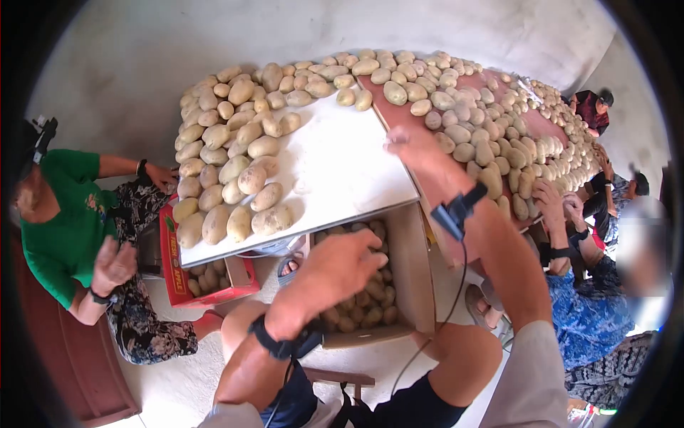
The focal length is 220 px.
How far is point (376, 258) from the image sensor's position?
299mm

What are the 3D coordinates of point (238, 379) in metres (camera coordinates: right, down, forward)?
(-0.135, 0.210, 0.200)

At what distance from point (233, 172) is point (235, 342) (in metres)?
0.354

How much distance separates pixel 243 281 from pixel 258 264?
13.0cm

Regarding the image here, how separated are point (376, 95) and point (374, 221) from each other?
1.412ft

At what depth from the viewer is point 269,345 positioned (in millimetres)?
214

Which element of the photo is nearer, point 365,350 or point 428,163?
point 428,163

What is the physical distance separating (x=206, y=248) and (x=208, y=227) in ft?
0.168

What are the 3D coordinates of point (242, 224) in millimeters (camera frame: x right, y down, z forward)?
(-203, 15, 412)

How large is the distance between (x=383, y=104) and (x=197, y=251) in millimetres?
624

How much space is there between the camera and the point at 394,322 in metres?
0.676

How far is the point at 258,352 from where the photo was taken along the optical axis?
211mm

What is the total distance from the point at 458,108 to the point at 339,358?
3.024 ft

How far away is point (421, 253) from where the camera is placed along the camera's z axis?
0.498m

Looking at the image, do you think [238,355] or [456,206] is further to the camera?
[456,206]

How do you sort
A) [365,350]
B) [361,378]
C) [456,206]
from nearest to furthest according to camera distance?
[456,206] < [361,378] < [365,350]

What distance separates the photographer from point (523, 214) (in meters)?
0.450

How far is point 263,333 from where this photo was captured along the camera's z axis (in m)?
0.218

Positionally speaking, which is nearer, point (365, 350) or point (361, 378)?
point (361, 378)

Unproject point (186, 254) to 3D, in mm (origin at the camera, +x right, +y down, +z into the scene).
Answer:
(-365, 90, 411)

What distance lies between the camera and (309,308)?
0.221 metres

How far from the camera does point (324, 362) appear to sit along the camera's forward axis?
0.679 metres

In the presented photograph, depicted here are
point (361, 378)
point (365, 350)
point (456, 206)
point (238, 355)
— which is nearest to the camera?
point (238, 355)
